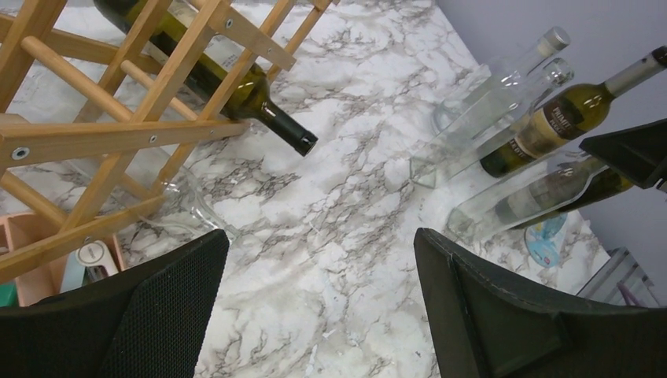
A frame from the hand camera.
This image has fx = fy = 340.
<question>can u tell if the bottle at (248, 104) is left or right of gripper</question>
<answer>left</answer>
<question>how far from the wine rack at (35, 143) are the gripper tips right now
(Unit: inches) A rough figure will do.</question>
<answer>about 6 inches</answer>
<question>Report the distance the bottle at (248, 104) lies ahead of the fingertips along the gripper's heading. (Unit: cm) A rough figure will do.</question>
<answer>about 25 centimetres</answer>
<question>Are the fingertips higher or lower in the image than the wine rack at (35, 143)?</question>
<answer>lower</answer>
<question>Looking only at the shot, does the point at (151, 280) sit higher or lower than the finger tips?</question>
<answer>lower</answer>
